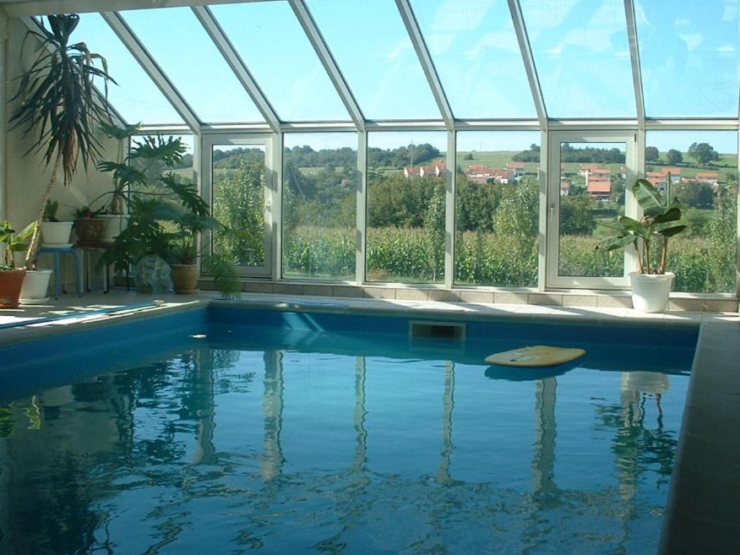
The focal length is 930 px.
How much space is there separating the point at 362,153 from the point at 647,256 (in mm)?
4002

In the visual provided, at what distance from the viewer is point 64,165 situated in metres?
11.2

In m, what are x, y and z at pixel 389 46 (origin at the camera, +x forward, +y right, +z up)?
(10.94, 0.23, 2.72)

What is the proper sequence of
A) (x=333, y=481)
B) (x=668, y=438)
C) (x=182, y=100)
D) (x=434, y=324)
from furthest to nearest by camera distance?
(x=182, y=100), (x=434, y=324), (x=668, y=438), (x=333, y=481)

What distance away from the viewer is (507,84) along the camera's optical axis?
36.9 feet

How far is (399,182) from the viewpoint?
40.9 ft

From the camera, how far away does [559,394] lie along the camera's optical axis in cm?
726

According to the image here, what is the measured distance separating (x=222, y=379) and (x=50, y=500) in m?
3.34

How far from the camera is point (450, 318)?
34.0 ft

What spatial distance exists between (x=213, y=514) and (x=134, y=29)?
8524 millimetres

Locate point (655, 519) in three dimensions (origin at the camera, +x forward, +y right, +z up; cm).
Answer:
(424, 129, -109)

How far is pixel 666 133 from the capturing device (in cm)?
1135

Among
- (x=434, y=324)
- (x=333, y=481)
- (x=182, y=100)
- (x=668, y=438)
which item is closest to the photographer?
(x=333, y=481)

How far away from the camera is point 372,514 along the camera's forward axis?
4285 mm

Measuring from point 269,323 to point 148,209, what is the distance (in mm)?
2240

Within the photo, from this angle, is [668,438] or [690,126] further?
[690,126]

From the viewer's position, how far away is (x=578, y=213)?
11.8 metres

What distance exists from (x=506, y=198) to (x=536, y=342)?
264cm

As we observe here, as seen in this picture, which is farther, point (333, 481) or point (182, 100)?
point (182, 100)

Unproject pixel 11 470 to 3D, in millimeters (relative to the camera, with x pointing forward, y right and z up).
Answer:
(5008, -1915, -1028)

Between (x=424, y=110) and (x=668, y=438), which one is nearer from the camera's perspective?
(x=668, y=438)

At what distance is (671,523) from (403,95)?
926 cm

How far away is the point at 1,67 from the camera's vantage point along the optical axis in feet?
35.5
